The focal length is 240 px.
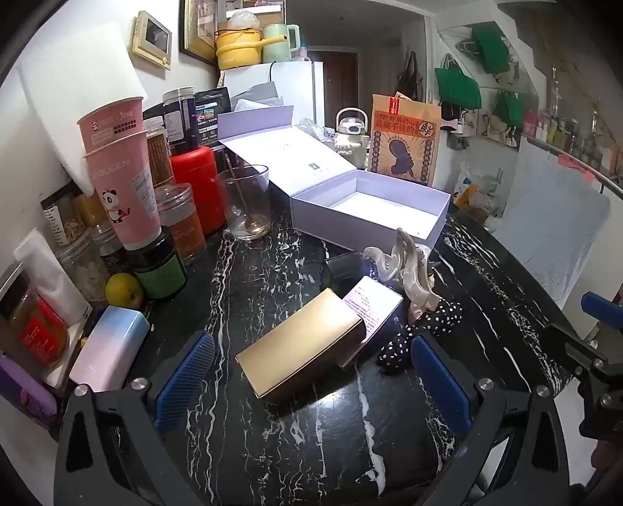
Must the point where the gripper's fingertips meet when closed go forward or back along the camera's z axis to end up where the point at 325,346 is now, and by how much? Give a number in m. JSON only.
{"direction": "forward", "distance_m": 0.039}

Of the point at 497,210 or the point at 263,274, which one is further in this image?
the point at 497,210

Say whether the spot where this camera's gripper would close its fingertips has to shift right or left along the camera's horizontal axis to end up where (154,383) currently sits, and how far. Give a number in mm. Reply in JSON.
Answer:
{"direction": "left", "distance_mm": 56}

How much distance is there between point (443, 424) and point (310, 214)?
1.088ft

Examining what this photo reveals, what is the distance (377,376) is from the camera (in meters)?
0.197

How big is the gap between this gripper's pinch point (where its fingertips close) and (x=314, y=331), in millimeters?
52

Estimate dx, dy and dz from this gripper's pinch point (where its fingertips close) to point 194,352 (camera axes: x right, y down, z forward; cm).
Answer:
(-4.9, 0.3, -4.3)

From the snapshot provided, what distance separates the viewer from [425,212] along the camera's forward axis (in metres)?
0.454

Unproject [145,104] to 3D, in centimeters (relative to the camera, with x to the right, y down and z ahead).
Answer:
(-45.0, -43.4, 42.5)

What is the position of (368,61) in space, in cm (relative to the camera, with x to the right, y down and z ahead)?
(87.3, -302.7, 254.5)

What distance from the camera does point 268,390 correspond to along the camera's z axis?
6.10 inches

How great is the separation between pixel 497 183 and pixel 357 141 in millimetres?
2013

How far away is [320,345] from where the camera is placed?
17.1 centimetres

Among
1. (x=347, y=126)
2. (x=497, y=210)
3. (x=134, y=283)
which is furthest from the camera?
(x=497, y=210)

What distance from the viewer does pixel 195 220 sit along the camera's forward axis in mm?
329

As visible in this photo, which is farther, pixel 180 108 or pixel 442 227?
pixel 442 227

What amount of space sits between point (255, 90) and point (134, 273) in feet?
2.187

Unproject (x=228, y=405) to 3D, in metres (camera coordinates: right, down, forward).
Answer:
(-0.073, 0.126, 0.175)

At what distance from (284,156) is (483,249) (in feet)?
1.381

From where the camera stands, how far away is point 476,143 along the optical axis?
5.708 feet

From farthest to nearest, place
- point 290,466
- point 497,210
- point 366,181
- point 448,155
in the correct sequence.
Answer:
point 448,155 > point 497,210 > point 366,181 > point 290,466

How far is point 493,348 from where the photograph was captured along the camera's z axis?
199 millimetres

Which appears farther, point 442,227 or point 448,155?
point 448,155

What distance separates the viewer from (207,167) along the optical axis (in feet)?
1.155

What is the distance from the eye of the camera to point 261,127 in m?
0.485

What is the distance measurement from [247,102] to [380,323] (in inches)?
29.00

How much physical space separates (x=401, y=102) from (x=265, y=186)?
0.339 m
